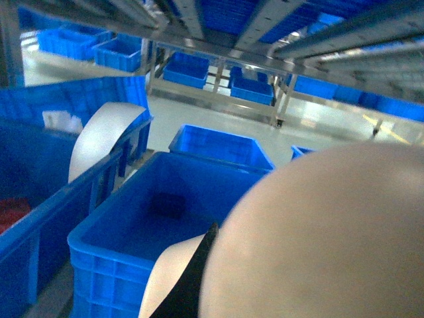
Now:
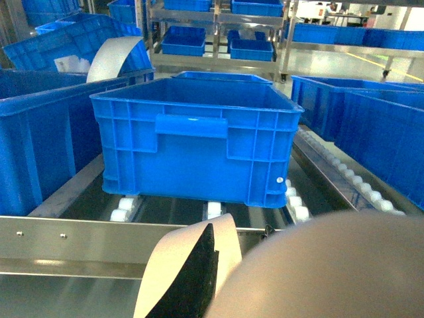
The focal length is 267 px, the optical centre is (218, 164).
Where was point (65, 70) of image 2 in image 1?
[53, 124]
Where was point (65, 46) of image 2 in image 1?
[57, 101]
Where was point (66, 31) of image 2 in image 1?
[62, 87]
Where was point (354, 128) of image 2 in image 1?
hidden
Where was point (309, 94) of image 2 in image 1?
hidden
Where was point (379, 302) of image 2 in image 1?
out of view
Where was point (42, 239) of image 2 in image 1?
out of view
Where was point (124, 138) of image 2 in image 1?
[103, 292]
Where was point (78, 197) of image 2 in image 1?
out of view
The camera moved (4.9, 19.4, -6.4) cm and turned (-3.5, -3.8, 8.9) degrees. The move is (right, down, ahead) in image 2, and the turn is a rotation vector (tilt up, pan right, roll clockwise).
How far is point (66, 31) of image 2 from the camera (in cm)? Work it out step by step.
Same point in image 1: (62, 87)
Lens distortion: small
Corrected for the turn = (62, 87) rotated by (3.5, 3.8, -8.9) degrees = (72, 96)
Parallax in y = 96 - 31 = 65 px
Pixels from centre = 96 - 164 = -68 px
Depth = (focal length · move down - pixels from centre · move ahead) / parallax = (267 · 19.4 - (-68) · (-6.4)) / 65 = (5179.8 - 435.2) / 65 = 4744.6 / 65 = 73.0 cm
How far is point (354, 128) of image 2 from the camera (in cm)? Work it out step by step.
Same point in image 1: hidden, so can't triangulate
Estimated depth ≈ 69.9 cm
